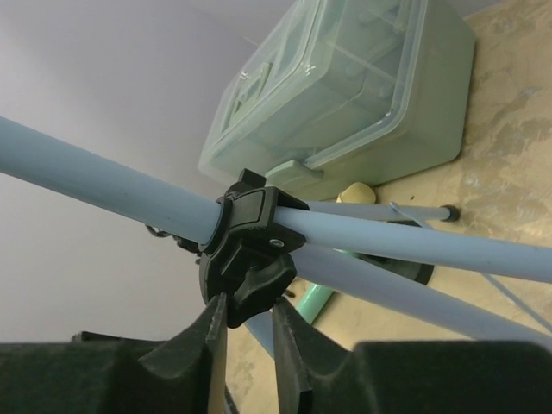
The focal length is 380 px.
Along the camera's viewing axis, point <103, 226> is 78.9 centimeters out.
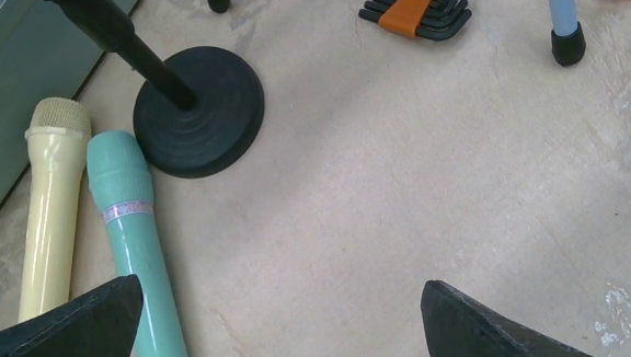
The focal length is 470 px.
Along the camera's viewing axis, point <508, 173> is 31.6 centimeters out.
